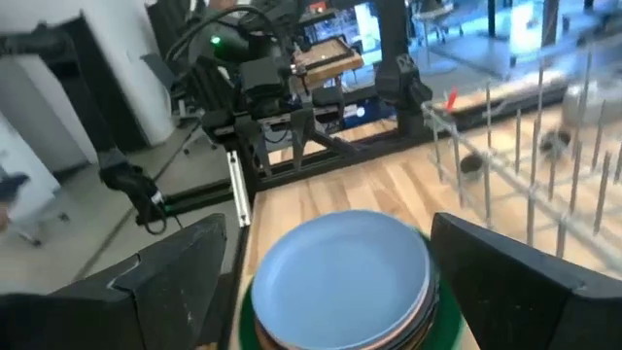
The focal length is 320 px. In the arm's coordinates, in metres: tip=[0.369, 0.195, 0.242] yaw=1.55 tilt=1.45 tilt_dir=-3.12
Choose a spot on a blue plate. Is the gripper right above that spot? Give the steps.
Blue plate: pixel (340, 286)
Where the gripper would land: below the image
Offset right in the image ≈ -0.044 m
Offset up in the image ≈ 0.169 m
Image right, in the arm's axes = (cos(yaw), sin(yaw)) = (cos(1.55), sin(1.55)) = (0.021, 1.000)
Image up, in the arm's axes = (-sin(yaw), cos(yaw)) = (-1.000, 0.021)
Move = offset right × image right + offset up × image up = -0.044 × (0.021, 1.000) + 0.169 × (-1.000, 0.021) = (-0.170, -0.040) m
Target = tip + move = (0.369, 0.195) + (-0.170, -0.040) = (0.199, 0.155) m
Length of the move = √((-0.170)² + (-0.040)²) = 0.175 m
Lined up (within 0.02 m)? 0.175 ≥ 0.02, so no
